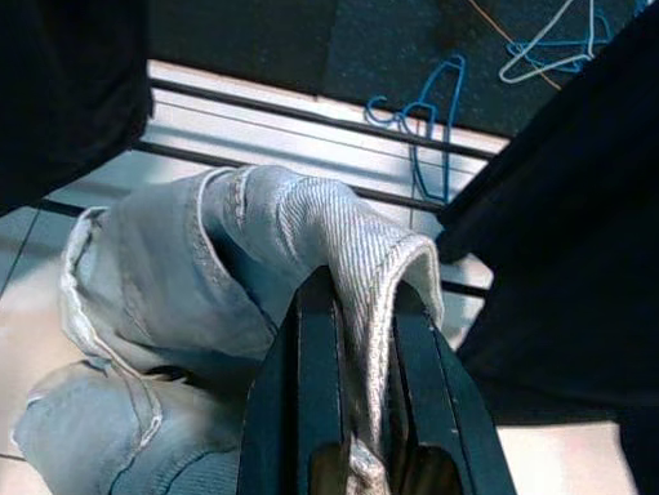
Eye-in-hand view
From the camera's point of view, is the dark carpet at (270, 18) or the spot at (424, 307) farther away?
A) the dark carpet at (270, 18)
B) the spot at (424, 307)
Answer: A)
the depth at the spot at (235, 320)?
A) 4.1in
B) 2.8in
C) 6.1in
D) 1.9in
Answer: C)
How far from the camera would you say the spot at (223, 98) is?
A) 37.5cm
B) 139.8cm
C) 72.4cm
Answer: C)
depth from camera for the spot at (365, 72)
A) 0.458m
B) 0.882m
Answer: B)
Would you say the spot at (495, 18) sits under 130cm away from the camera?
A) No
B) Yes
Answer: B)
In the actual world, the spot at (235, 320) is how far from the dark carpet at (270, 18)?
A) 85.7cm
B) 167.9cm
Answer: A)
